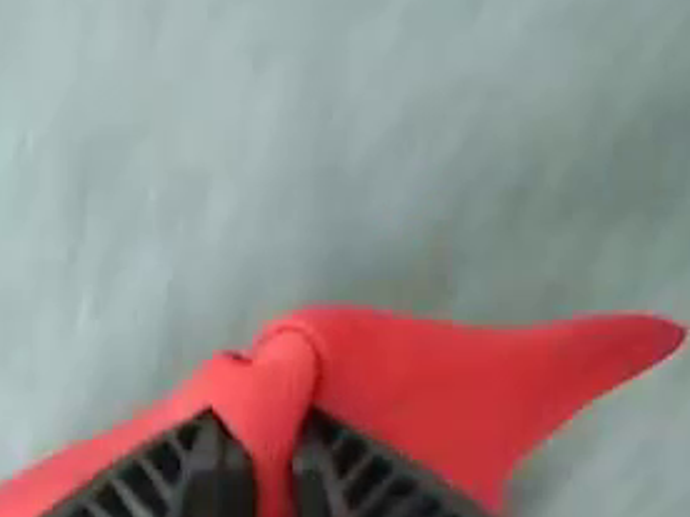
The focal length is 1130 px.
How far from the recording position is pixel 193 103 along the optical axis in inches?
12.73

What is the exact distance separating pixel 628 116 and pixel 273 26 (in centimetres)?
10.2

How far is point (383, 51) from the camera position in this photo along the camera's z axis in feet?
1.019

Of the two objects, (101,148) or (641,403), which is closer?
(641,403)

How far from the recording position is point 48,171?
333 mm

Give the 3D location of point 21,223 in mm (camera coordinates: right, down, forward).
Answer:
(-96, -10, 333)

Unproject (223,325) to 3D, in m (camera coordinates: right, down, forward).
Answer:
(-0.033, 0.019, 0.311)

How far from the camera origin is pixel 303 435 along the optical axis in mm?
135

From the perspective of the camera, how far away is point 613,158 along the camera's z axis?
29.0cm

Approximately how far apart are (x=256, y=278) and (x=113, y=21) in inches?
3.62

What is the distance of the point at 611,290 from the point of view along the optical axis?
0.285 metres

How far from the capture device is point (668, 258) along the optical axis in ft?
0.926

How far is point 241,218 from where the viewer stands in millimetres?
314

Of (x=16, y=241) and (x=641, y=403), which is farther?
(x=16, y=241)

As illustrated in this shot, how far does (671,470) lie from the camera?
0.274m

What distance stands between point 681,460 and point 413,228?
0.291 ft

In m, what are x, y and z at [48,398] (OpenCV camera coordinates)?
(-0.085, 0.040, 0.322)

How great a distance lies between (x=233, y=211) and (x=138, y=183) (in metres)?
0.031

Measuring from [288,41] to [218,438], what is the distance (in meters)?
0.207

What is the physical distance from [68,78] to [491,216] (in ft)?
0.442
